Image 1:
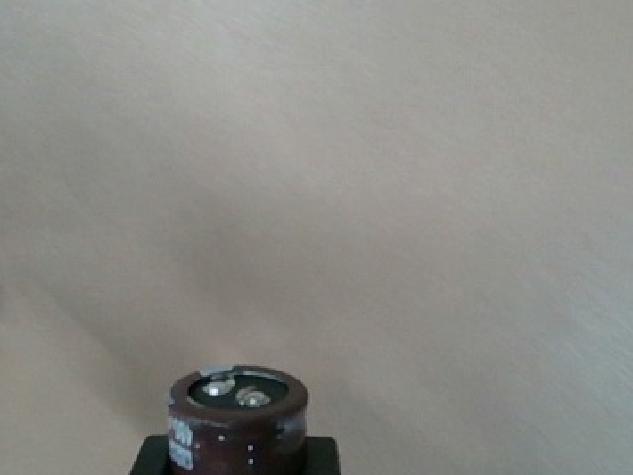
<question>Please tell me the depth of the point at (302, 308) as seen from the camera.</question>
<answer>8.0 inches.</answer>
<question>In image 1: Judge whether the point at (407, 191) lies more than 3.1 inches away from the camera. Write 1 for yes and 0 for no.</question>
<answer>1</answer>
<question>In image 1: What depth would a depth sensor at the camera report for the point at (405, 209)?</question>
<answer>7.8 inches.</answer>
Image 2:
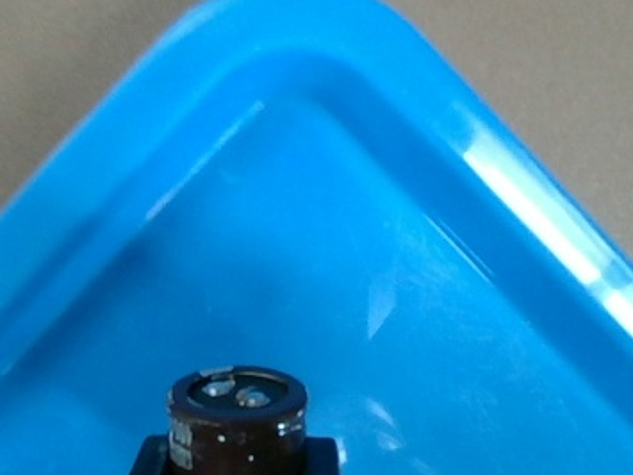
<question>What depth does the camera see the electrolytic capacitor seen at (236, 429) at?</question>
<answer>Estimated at 5.3 inches.</answer>
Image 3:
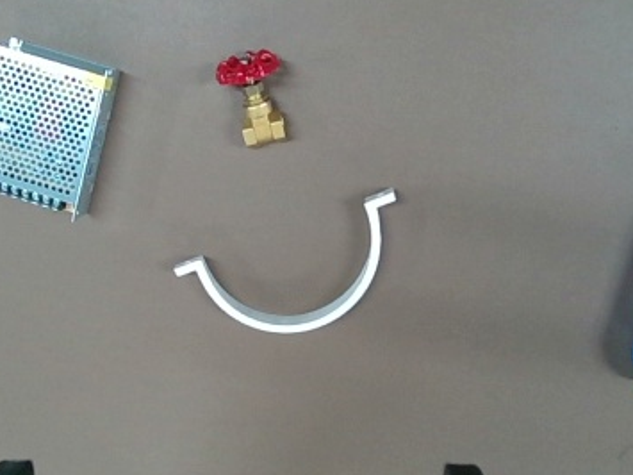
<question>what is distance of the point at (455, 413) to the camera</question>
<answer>I'd say 25.3 inches.</answer>
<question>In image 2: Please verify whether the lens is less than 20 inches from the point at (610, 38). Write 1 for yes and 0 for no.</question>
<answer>1</answer>
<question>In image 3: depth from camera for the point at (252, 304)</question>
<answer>Maybe 24.5 inches.</answer>
